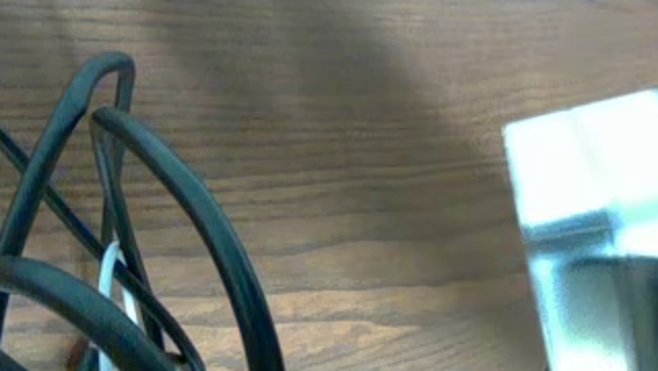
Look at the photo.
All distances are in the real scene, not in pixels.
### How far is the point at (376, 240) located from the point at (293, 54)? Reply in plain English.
About 10.3 cm, straight-line.

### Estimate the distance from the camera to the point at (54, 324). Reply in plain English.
It's roughly 24.7 cm from the lens.

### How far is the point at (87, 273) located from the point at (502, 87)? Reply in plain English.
Approximately 28.5 cm.

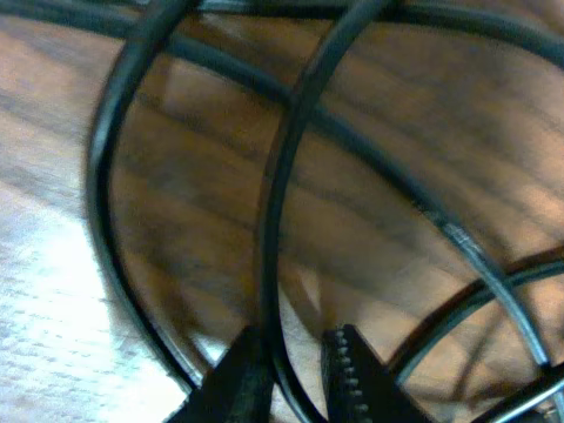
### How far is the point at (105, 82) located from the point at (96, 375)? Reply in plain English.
About 6.7 cm, straight-line.

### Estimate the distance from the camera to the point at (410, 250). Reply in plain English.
It's roughly 9.7 cm from the lens.

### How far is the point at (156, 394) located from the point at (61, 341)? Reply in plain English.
Approximately 2.6 cm.

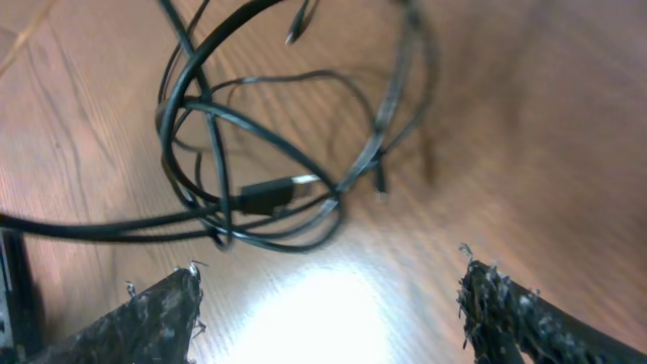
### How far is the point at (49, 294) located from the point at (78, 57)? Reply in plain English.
About 35.7 cm, straight-line.

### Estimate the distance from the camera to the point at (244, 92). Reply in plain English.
It's roughly 33.8 cm from the lens.

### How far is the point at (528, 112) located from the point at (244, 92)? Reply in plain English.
Approximately 25.3 cm.

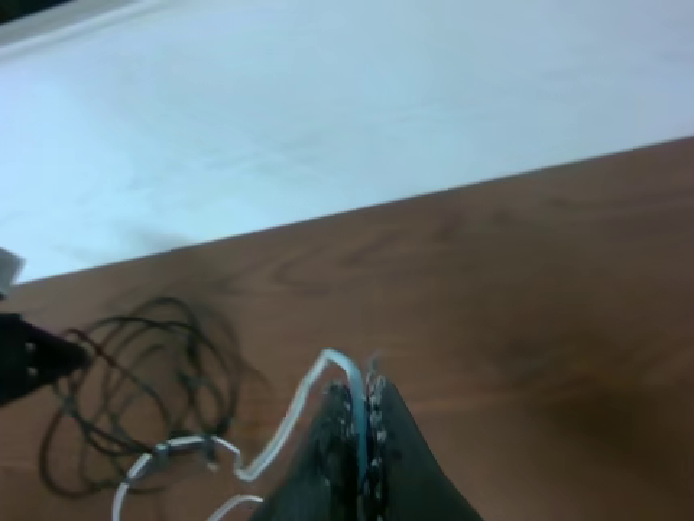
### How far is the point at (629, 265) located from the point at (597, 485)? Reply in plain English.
About 26.5 cm, straight-line.

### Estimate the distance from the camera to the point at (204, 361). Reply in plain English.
It's roughly 63.0 cm from the lens.

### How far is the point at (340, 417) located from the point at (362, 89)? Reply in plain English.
Approximately 57.7 cm.

